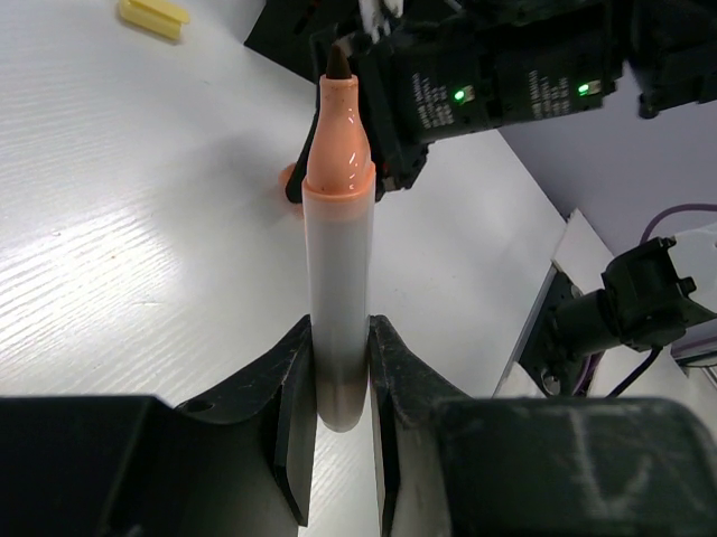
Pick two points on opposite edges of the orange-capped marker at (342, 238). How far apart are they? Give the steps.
Real span: about 1.4 cm
Opposite edges: (306, 238), (371, 238)
Span in the image = 371 - 306 = 65 px
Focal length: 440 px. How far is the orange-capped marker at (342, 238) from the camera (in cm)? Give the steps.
Distance = focal length * real span / span in the image = 440 * 1.4 / 65 = 9.5 cm
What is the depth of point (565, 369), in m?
0.465
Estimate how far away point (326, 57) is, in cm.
23.4
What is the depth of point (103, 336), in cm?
21.8
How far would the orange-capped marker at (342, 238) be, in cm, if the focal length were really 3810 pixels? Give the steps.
Distance = focal length * real span / span in the image = 3810 * 1.4 / 65 = 82.1 cm
